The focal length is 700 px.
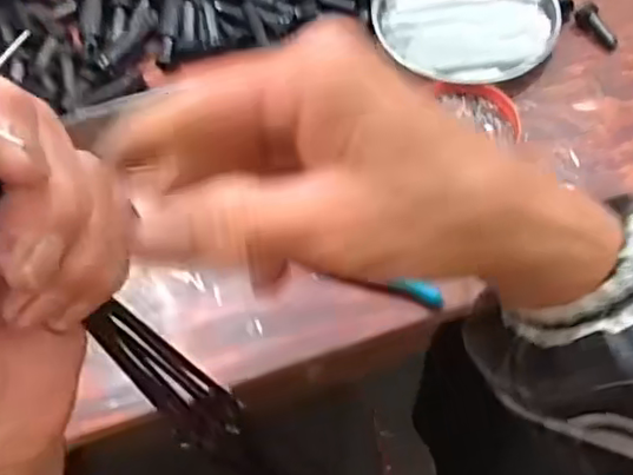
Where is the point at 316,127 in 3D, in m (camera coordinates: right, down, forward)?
(0.001, -0.030, 0.196)

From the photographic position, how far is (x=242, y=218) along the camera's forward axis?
0.664 ft

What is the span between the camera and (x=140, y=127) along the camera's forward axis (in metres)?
0.227

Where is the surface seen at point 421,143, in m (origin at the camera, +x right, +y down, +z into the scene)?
(0.030, -0.026, 0.192)

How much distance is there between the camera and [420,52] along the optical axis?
0.505 meters

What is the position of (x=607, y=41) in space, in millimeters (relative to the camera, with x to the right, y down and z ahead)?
(216, -145, 489)

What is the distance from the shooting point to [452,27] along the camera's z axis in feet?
1.706

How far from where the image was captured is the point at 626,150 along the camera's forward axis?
1.452 feet

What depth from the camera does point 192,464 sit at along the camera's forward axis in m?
1.110

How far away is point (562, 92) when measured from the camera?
1.572 ft

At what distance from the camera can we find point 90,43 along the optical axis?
543 mm

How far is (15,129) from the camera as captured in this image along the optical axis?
172 millimetres

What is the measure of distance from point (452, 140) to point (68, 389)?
0.135 meters
